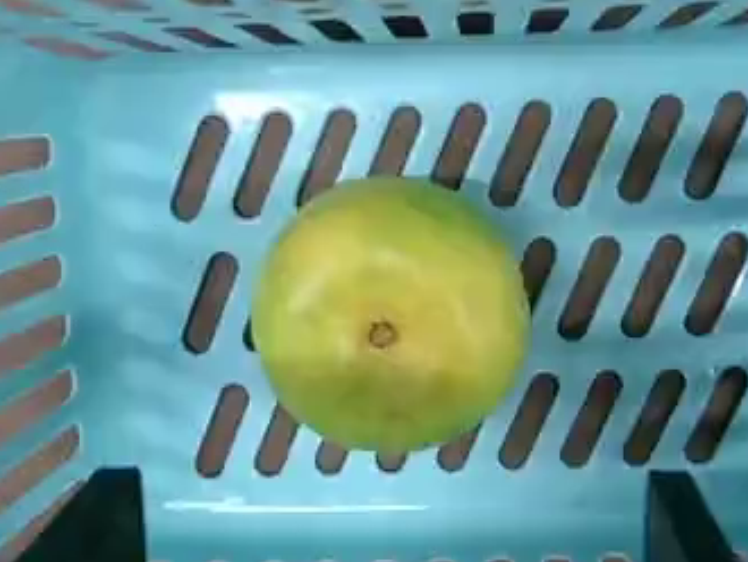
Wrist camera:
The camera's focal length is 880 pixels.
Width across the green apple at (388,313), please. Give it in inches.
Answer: About 3.1 inches
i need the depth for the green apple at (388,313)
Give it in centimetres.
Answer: About 24.0 centimetres
